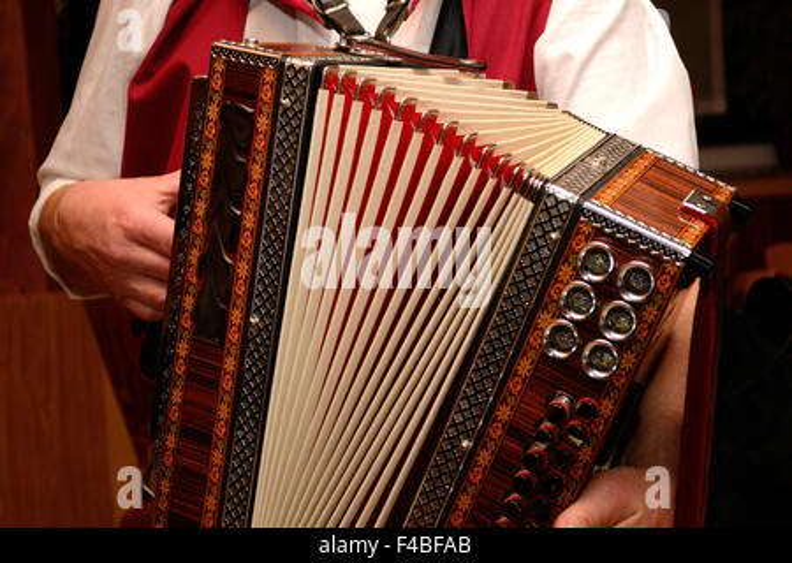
Question: What's the depth of the shirt cuff in this frame? A rough figure will do.
Answer: ~98 cm

